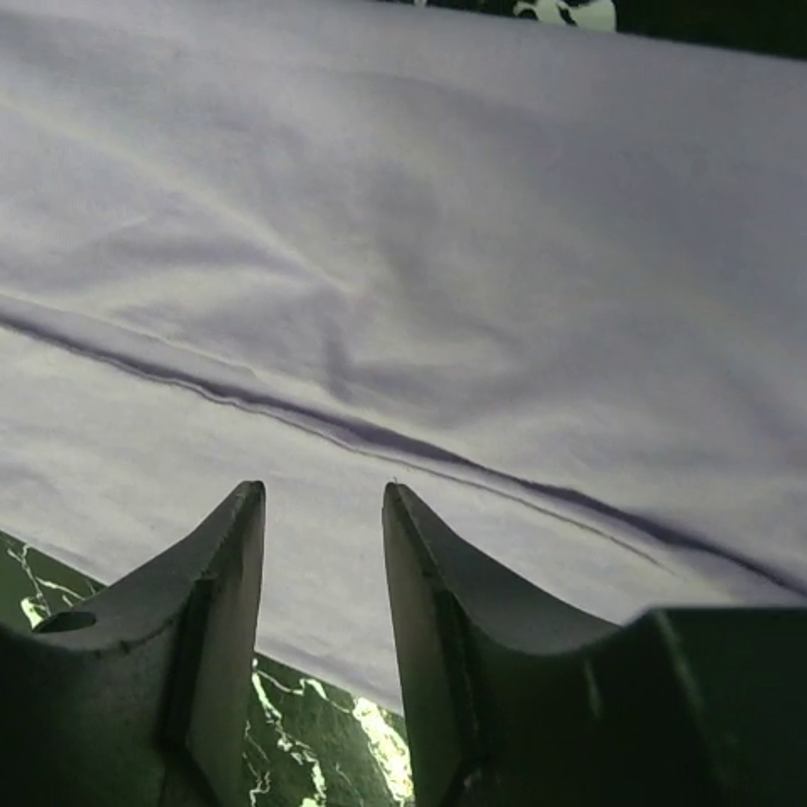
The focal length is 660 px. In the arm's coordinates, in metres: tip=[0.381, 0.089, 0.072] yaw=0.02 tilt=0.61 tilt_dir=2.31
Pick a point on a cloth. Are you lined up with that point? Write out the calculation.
Cloth: at (167, 253)
Going straight down, the gripper lands at: (407, 398)
Offset right in the image: about -0.081 m
Offset up in the image: about 0.039 m
Image right, in the arm's axes = (cos(yaw), sin(yaw)) = (cos(0.02), sin(0.02)) = (1.000, 0.020)
Image up, in the arm's axes = (-sin(yaw), cos(yaw)) = (-0.020, 1.000)
Move = offset right * image right + offset up * image up = -0.081 * (1.000, 0.020) + 0.039 * (-0.020, 1.000) = (-0.082, 0.037) m
Goal = tip + move = (0.381, 0.089) + (-0.082, 0.037) = (0.299, 0.126) m
Length of the move = sqrt((-0.082)^2 + 0.037^2) = 0.090 m
Lined up (within 0.02 m)? 0.090 >= 0.02, so no
